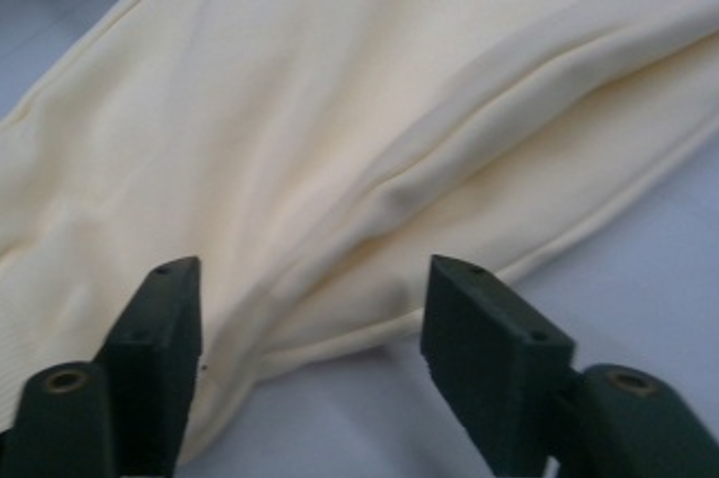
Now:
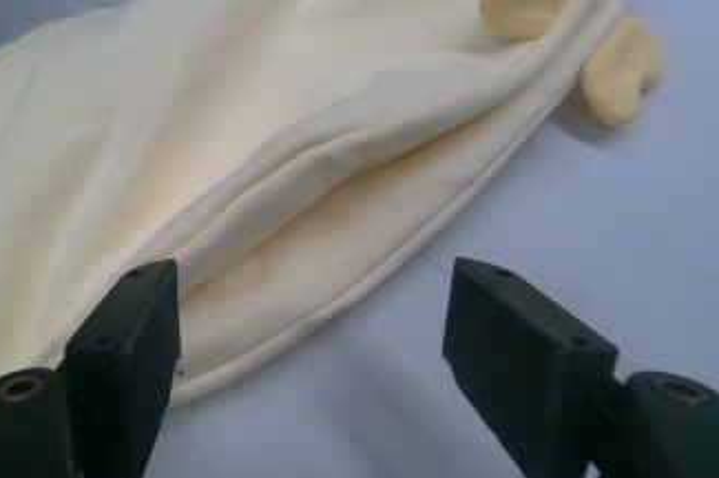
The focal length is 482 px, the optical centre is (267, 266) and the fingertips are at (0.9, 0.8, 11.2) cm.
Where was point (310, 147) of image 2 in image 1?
[557, 54]
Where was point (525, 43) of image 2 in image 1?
out of view
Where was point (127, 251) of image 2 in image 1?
[325, 171]
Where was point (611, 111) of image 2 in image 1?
out of view
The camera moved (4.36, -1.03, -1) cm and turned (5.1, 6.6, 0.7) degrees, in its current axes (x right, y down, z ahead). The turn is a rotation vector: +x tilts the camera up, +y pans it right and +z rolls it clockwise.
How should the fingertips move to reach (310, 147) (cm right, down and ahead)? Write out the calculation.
In image 1: (557, 54)
Lens distortion: small
Without the rotation = (557, 54) rotated by (-5.1, -6.6, -0.7) degrees = (476, 111)
Disparity in x = 476 - 310 = 166 px
Pixels from centre = 476 - 267 = 209 px
Depth = (focal length * move right - pixels from centre * move ahead) / disparity = (482 * 4.36 - 209 * (-1)) / 166 = (2101.52 - (-209)) / 166 = 2310.52 / 166 = 13.9 cm
Right of the camera = (x - centre x) * depth / focal length = (310 - 267) * 13.9 / 482 = 1.2 cm
Down from the camera = (y - centre y) * depth / focal length = (147 - 266) * 13.9 / 482 = -3.4 cm
Offset = (right, down, depth) - fingertips = (1.2, -3.4, 13.9) - (0.9, 0.8, 11.2) = (0.3, -4.2, 2.7) cm
Would the fingertips close on that exact spot? no
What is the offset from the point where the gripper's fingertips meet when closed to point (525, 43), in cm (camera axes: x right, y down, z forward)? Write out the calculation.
In image 1: out of view, so can't triangulate
Depth by eye ~ 16.2 cm
Right of the camera ~ 8.8 cm
Down from the camera ~ -7.6 cm
Offset = (right, down, depth) - fingertips = (8.8, -7.6, 16.2) - (0.9, 0.8, 11.2) = (7.9, -8.4, 5.0) cm
Would the fingertips close on that exact spot? no
